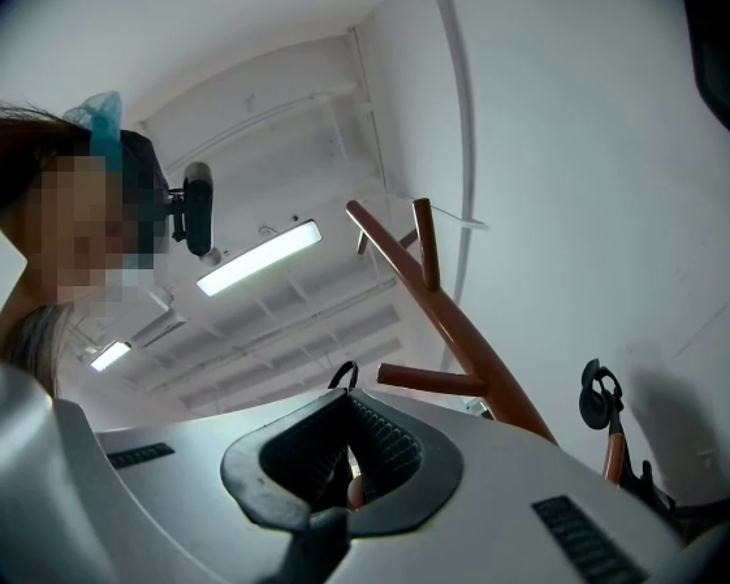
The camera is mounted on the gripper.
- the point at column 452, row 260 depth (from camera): 4 ft
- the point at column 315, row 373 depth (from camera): 12 ft
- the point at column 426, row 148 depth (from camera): 3 ft
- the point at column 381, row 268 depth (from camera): 8 ft
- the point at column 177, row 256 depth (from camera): 5 ft
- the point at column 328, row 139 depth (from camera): 5 ft
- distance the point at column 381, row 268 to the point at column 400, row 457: 8 ft
